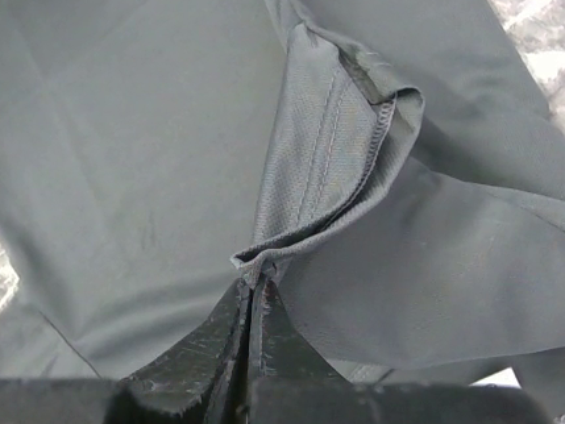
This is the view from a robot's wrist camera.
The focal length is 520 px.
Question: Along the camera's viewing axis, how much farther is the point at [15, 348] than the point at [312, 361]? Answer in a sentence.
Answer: The camera's distance to the point at [15, 348] is greater than its distance to the point at [312, 361] by 25.1 cm.

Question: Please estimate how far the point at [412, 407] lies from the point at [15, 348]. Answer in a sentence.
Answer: In the real scene, the point at [412, 407] and the point at [15, 348] are separated by 36.7 cm, point to point.

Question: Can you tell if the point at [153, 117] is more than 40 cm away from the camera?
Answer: no

